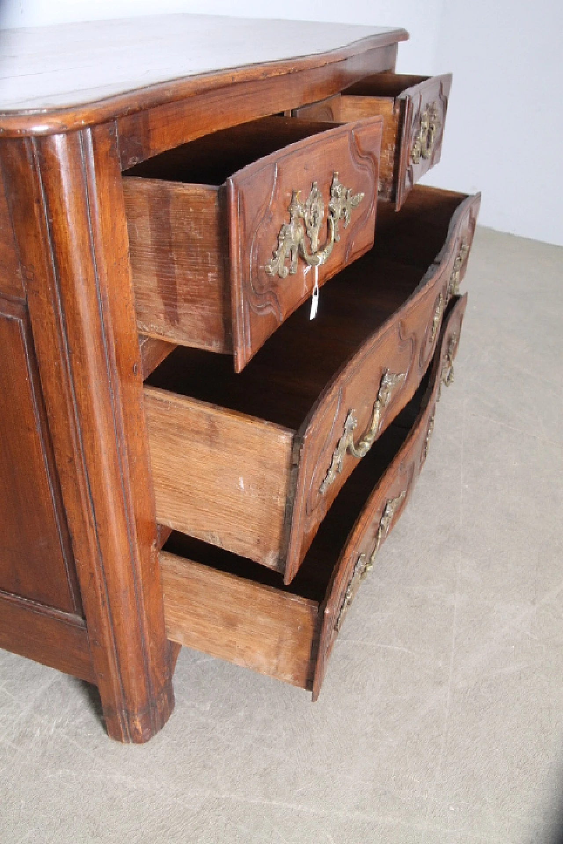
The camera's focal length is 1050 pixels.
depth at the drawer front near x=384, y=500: 1.71 m
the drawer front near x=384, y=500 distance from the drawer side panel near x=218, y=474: 0.40 m
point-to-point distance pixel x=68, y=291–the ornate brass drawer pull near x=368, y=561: 0.72 m
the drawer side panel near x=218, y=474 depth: 1.41 m
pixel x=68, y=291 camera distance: 1.24 m
